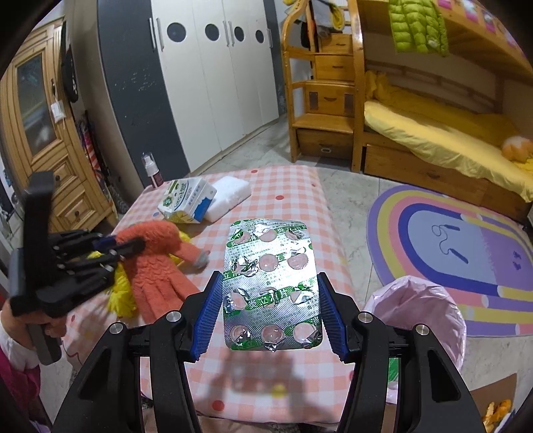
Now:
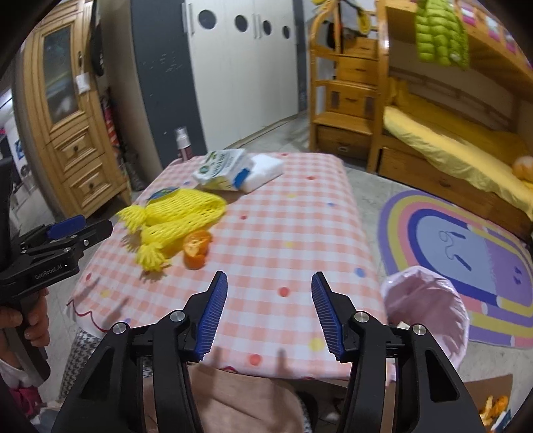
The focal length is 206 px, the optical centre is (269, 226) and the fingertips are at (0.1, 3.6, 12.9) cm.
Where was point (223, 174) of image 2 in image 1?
[182, 208]
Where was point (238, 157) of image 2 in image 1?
[196, 187]
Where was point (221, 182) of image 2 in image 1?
[182, 216]
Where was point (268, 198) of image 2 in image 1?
[234, 227]
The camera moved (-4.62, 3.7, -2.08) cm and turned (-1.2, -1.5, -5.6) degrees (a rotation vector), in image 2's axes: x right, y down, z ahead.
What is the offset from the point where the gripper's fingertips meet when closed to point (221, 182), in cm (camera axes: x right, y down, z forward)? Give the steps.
Match in image 1: (182, 216)
Lens distortion: too large to triangulate
Depth by eye: about 32.2 cm
Right of the camera: about -7.7 cm
Down from the camera: about -7.2 cm
Offset = (right, down, depth) - fingertips = (-7.7, -7.2, 32.2) - (0.1, 3.6, 12.9) = (-7.8, -10.8, 19.3) cm
Is that point where the fingertips would close? no
